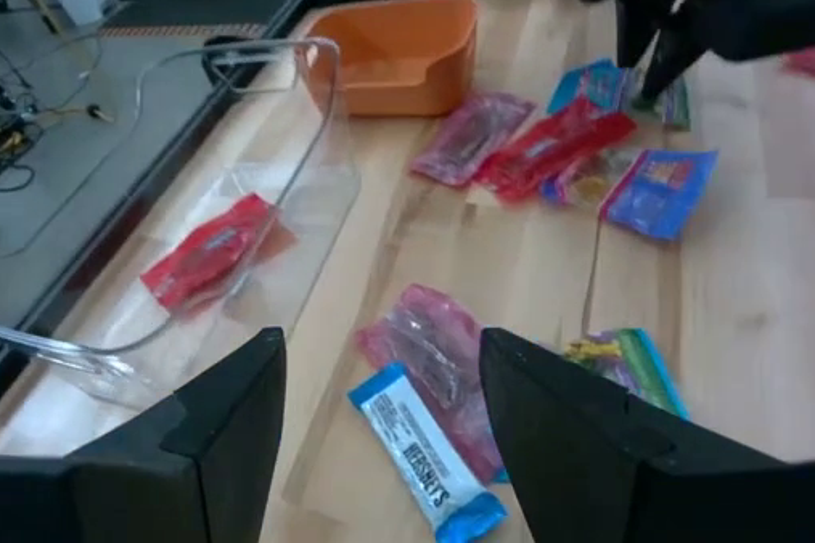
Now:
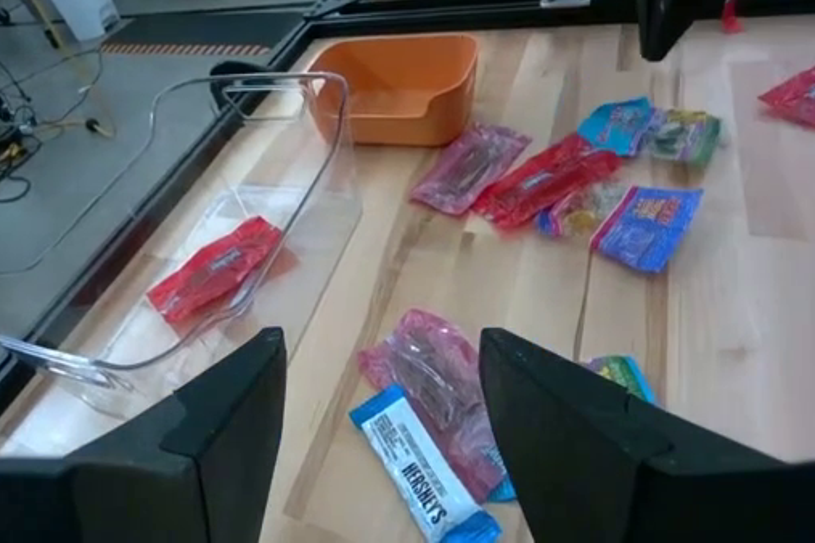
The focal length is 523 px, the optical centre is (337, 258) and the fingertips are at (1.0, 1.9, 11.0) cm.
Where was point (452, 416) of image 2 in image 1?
[455, 395]
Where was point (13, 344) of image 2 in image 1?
out of view
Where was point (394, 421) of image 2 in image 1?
[394, 401]
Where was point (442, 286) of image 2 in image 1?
[444, 260]
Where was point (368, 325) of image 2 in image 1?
[367, 302]
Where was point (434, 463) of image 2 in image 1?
[436, 443]
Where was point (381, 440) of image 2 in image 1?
[381, 421]
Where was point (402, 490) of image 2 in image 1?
[403, 472]
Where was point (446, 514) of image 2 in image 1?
[449, 496]
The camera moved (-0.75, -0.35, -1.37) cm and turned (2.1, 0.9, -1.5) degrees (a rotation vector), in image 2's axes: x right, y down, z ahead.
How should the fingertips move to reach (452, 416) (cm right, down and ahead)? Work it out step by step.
Same point in image 1: (455, 395)
Lens distortion: small
With the camera's turn undone = (455, 395) rotated by (-2.1, -0.9, 1.5) degrees = (444, 418)
Disparity in x = 444 - 452 = -8 px, too small to triangulate
Depth ≈ 28.3 cm
Right of the camera = (x - centre x) * depth / focal length = (452 - 337) * 28.3 / 523 = 6.2 cm
Down from the camera = (y - centre y) * depth / focal length = (416 - 258) * 28.3 / 523 = 8.5 cm
From the fingertips = (right, down, depth) - fingertips = (6.2, 8.5, 28.3) - (1.0, 1.9, 11.0) = (5.2, 6.6, 17.3) cm
Would the fingertips close on that exact spot? no
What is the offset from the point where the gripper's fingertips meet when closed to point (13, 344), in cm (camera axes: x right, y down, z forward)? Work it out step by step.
Same point in image 1: out of view, so can't triangulate
Depth ≈ 27.2 cm
Right of the camera ≈ -17.0 cm
Down from the camera ≈ 4.5 cm
From the fingertips = (right, down, depth) - fingertips = (-17.0, 4.5, 27.2) - (1.0, 1.9, 11.0) = (-18.0, 2.6, 16.2) cm
Would the fingertips close on that exact spot? no
